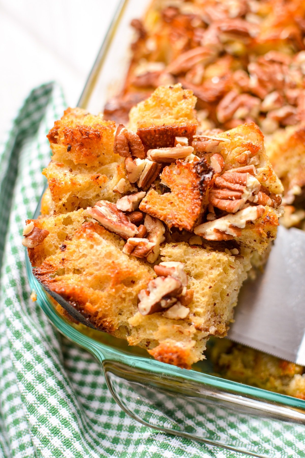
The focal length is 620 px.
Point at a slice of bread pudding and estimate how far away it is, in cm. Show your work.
Position in the image: (153, 224)
Edges: (128, 341), (183, 91)
Apparent size = sqrt((183 - 128)**2 + (341 - 91)**2) = 256 px
True size ~ 9.6 cm
Distance = focal length * true size / apparent size = 620 * 9.6 / 256 = 23.2 cm
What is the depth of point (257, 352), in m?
0.287
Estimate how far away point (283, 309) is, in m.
0.281
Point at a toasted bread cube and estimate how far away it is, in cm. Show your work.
Position in the image: (95, 277)
Edges: (64, 247), (134, 313)
Apparent size = sqrt((134 - 64)**2 + (313 - 247)**2) = 96 px
True size ~ 3.5 cm
Distance = focal length * true size / apparent size = 620 * 3.5 / 96 = 22.6 cm
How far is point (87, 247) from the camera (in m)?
0.227
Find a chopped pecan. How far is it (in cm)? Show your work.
Position in the image: (228, 224)
Edges: (196, 234), (263, 210)
Apparent size = sqrt((263 - 196)**2 + (234 - 210)**2) = 71 px
True size ~ 2.6 cm
Distance = focal length * true size / apparent size = 620 * 2.6 / 71 = 22.7 cm
